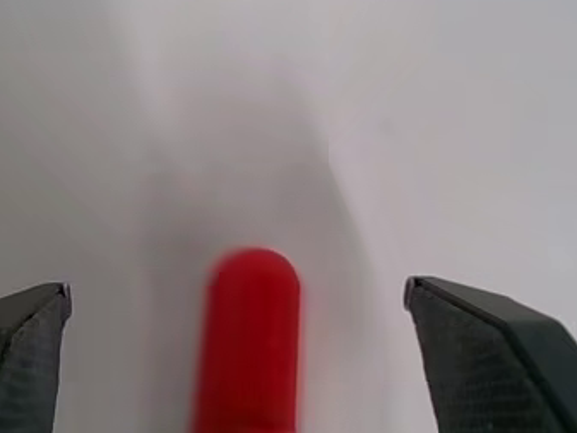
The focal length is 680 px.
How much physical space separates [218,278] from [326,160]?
34 millimetres

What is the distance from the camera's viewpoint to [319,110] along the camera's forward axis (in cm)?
13.3

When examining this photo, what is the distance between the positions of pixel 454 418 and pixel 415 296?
1.9 centimetres

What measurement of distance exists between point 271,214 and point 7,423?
0.223ft

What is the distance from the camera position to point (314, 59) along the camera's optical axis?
0.446 ft

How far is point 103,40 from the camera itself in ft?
0.437

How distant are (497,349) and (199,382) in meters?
0.048

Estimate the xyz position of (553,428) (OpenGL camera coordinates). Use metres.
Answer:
(0.025, -0.020, -0.066)

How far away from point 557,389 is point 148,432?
0.222ft

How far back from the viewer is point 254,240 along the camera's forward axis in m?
0.125

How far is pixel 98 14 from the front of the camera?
0.135 meters

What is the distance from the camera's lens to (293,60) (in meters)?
0.135

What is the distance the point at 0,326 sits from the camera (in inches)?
2.89

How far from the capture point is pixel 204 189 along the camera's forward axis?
0.127 meters

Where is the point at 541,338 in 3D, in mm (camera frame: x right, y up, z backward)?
(27, -13, -74)

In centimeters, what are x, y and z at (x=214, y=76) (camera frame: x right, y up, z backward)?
(-1.5, 2.7, -13.3)

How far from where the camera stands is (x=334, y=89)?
0.135 m
